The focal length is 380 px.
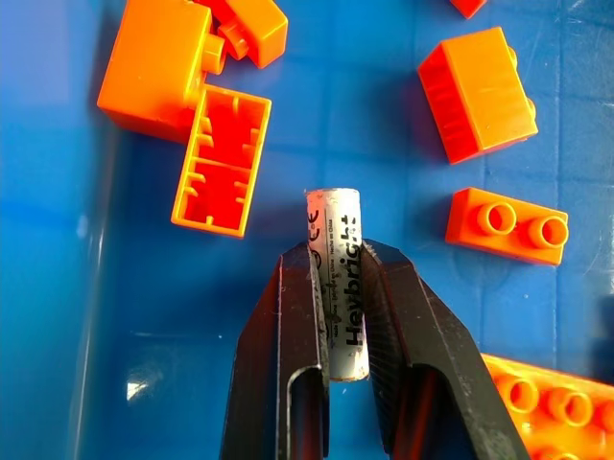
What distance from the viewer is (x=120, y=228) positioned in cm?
10.8

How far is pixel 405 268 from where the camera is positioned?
8.0 cm

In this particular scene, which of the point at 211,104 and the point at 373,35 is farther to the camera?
the point at 373,35

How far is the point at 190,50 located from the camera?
9.9 centimetres

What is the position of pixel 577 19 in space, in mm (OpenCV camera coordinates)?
(101, -77, 139)

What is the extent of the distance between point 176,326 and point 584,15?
179mm

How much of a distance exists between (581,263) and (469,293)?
43 mm

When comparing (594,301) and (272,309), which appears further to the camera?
(594,301)

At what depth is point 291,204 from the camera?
0.117 metres

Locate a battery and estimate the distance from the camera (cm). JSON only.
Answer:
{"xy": [335, 278], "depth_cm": 9.3}

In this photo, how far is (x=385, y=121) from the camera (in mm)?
125

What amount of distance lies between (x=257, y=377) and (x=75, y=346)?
6.7cm

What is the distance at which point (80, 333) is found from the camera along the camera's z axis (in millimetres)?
101

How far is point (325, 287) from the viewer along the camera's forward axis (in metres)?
0.093

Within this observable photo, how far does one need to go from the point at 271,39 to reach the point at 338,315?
7.9 centimetres

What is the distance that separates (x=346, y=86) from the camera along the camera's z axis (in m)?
0.124

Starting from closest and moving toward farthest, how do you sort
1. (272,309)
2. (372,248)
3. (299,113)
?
(272,309) → (372,248) → (299,113)

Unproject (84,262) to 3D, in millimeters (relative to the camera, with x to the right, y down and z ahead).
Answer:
(-58, 9, 101)
